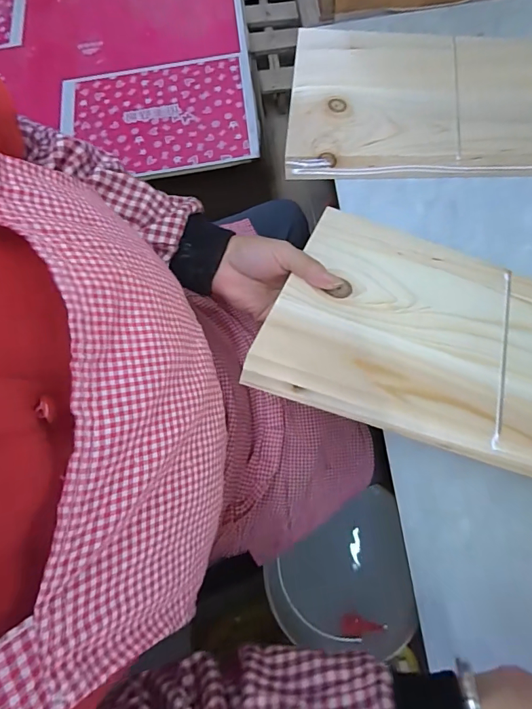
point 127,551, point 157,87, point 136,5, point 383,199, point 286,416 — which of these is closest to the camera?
point 127,551

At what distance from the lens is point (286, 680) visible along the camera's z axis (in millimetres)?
316

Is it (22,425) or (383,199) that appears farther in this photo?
(383,199)

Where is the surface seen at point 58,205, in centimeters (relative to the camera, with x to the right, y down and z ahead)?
(-10.3, -7.8, 21.5)

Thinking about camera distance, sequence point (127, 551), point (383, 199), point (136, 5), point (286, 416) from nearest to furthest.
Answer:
1. point (127, 551)
2. point (383, 199)
3. point (286, 416)
4. point (136, 5)

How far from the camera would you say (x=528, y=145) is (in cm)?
42.3

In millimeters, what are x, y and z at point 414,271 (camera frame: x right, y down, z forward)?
(148, -84, 389)

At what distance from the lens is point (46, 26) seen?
38.21 inches

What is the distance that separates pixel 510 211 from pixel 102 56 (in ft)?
3.216

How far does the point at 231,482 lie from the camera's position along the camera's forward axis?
1.534 feet

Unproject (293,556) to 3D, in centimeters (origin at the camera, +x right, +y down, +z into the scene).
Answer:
(5.3, 32.2, 74.1)

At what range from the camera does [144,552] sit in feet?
0.694

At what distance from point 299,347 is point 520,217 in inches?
12.13

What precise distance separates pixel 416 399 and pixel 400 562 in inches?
18.06

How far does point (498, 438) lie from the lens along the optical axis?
0.309 m

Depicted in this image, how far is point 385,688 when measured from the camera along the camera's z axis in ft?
0.944

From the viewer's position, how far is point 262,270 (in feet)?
1.271

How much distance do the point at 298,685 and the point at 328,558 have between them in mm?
434

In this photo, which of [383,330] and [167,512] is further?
[383,330]

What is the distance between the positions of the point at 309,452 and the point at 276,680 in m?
0.236

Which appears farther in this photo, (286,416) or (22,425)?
(286,416)

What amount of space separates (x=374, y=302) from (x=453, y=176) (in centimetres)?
21.1

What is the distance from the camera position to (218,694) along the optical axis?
308 millimetres
